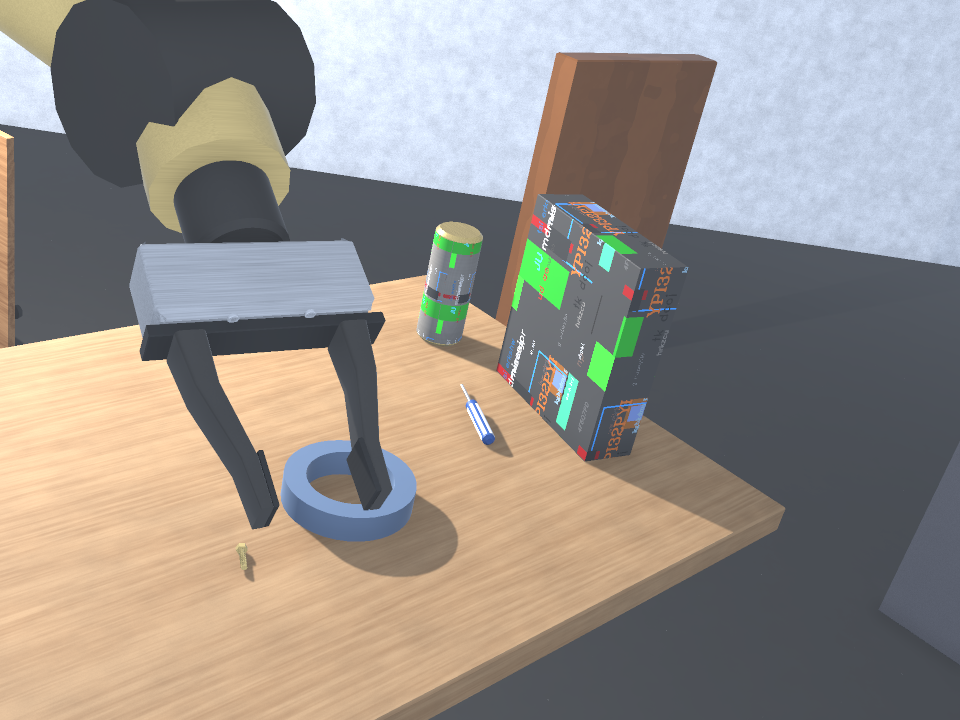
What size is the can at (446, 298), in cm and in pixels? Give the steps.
Actual size ≈ 14.0 cm
Opposite edges: (437, 345), (461, 223)
Size in pixels = √((461 - 437)² + (345 - 223)²) = 124 px
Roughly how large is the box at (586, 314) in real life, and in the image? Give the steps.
Actual size ≈ 22.2 cm
Opposite edges: (551, 427), (617, 218)
Size in pixels = √((617 - 551)² + (427 - 218)²) = 219 px
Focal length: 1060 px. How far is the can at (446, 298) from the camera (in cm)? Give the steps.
Depth = focal length × actual size / size in pixels = 1060 × 14.0 / 124 = 119.7 cm
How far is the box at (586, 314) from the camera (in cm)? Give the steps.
Depth = focal length × actual size / size in pixels = 1060 × 22.2 / 219 = 107.5 cm
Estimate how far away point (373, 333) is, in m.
0.475
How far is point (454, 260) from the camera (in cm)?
114.7
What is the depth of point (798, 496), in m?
2.665
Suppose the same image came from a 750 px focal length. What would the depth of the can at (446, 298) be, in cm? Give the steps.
Depth = focal length × actual size / size in pixels = 750 × 14.0 / 124 = 84.7 cm
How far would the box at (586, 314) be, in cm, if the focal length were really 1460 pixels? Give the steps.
Depth = focal length × actual size / size in pixels = 1460 × 22.2 / 219 = 148.0 cm
